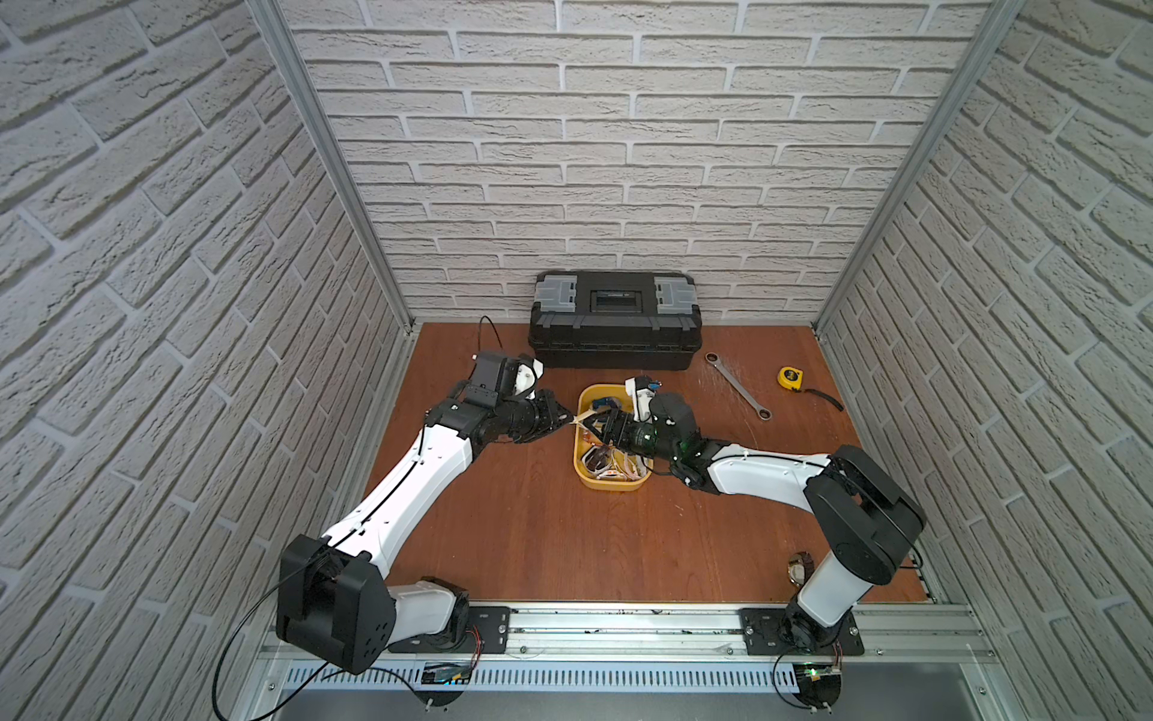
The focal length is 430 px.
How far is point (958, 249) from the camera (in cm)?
80.2
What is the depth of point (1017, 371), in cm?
68.4
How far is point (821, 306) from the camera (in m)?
1.23
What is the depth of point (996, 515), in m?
0.72
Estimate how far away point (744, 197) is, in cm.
98.8
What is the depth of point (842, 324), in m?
1.18
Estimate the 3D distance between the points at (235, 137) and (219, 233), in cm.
15.7
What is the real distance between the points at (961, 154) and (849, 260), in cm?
32.6
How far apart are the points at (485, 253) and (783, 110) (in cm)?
72.7
